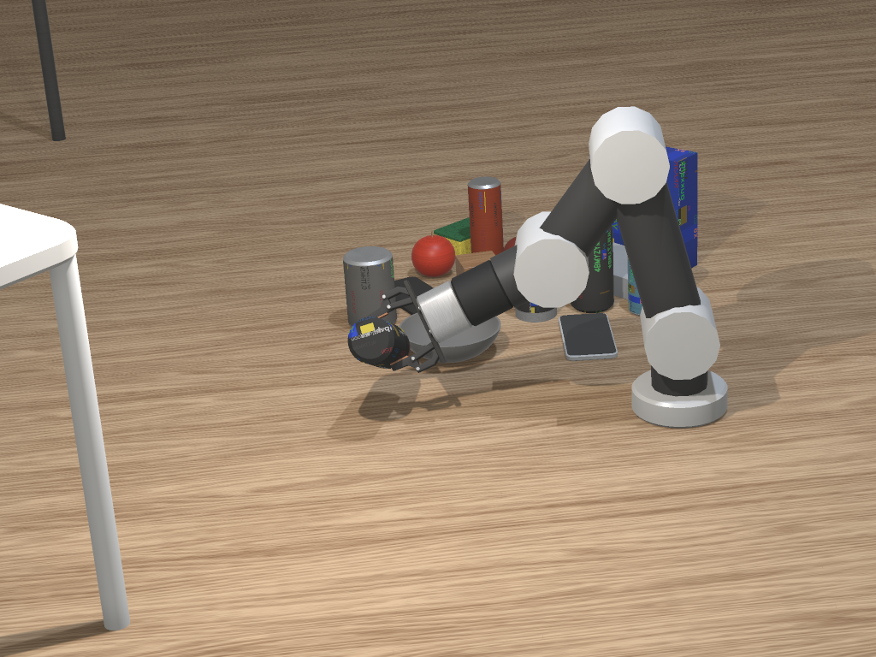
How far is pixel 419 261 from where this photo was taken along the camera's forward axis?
275.6cm

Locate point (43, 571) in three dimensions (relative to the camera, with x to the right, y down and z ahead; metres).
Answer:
(-0.455, 0.280, 2.007)

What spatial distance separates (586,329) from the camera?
2.538 meters

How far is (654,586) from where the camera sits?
190.4 cm

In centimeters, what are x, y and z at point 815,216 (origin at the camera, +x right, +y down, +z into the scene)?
(63.8, -18.8, 294.2)

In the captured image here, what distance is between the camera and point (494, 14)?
4.441 meters

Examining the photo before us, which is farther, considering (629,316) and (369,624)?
(629,316)

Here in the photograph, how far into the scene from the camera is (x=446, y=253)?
2.755 m

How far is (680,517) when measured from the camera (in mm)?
2038

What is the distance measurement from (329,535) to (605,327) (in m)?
0.667

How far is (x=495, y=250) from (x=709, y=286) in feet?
1.167

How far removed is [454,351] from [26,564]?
2.259 ft

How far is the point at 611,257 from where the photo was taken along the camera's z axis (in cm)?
259.1

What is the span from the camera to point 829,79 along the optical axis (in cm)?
370.7

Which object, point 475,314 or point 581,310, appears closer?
point 475,314

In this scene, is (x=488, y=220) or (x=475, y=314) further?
(x=488, y=220)

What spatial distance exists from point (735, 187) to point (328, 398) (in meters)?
1.041

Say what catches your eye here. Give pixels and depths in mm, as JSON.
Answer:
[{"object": "phone", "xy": [587, 337], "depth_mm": 2513}]
